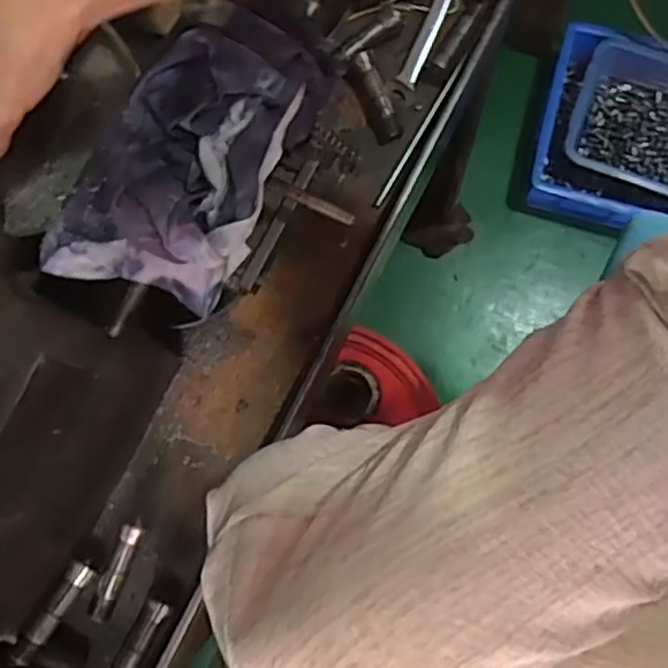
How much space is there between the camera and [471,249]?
1.253 meters

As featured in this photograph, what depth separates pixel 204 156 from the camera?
0.349 metres

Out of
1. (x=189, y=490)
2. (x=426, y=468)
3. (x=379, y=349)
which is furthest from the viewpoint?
(x=379, y=349)

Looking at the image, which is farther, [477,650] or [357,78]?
[357,78]

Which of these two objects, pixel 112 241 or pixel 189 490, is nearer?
pixel 112 241

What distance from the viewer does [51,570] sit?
1.794 feet

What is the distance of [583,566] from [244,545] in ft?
0.574

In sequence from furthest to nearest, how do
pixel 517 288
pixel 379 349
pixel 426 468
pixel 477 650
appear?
pixel 517 288 → pixel 379 349 → pixel 426 468 → pixel 477 650

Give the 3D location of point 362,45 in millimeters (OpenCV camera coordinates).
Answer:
(24, -245, 594)

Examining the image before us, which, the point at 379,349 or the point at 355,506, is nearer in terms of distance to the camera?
the point at 355,506

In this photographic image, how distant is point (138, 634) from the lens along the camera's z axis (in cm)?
54.2

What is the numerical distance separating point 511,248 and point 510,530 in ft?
3.211

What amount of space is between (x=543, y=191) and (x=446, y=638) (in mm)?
989

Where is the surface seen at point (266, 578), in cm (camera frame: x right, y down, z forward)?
(-3.4, 12.4, 37.6)

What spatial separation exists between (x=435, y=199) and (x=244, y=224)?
898 millimetres

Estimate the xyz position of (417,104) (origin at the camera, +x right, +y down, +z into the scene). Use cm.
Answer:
(7.2, -19.7, 60.0)

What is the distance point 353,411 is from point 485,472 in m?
0.552

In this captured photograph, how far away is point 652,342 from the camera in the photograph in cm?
36.5

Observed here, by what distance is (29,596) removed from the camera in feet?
1.749

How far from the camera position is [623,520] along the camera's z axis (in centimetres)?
33.8

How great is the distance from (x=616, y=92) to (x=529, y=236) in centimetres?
29.6

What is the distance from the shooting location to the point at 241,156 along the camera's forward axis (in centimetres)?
34.4

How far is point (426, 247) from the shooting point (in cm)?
120.7
